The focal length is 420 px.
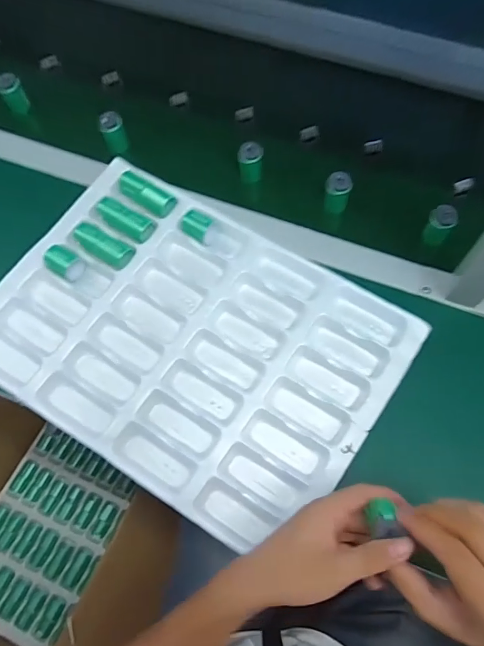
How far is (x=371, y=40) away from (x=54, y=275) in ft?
1.867

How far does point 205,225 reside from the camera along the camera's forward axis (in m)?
0.532

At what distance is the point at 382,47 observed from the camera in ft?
2.242

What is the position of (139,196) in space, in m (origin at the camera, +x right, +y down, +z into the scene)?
(-0.126, -0.151, 0.560)

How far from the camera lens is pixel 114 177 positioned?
58.4 cm

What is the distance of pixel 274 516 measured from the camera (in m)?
0.399

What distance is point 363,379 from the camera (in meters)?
0.452

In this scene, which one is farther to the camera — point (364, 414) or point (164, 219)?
point (164, 219)

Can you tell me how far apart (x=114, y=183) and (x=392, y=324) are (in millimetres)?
392

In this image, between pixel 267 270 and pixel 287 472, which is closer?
pixel 287 472

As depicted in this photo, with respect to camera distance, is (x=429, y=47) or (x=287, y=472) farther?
(x=429, y=47)

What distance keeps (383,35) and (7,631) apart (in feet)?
4.119

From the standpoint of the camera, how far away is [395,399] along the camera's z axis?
0.698m

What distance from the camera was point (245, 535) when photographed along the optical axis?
387mm

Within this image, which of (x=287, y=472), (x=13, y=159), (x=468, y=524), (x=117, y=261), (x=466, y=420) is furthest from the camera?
(x=13, y=159)

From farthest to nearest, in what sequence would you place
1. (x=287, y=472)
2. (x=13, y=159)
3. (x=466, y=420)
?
(x=13, y=159)
(x=466, y=420)
(x=287, y=472)

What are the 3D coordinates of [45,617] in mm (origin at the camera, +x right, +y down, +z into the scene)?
(-412, 614, 789)

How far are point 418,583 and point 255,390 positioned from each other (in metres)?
0.237

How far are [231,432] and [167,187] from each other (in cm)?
32.5

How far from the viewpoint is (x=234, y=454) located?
0.437m

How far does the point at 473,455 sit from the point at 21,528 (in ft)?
3.044

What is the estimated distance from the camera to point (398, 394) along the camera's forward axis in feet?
2.276

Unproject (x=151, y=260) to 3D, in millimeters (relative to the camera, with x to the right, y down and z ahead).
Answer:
(-109, -72, 536)
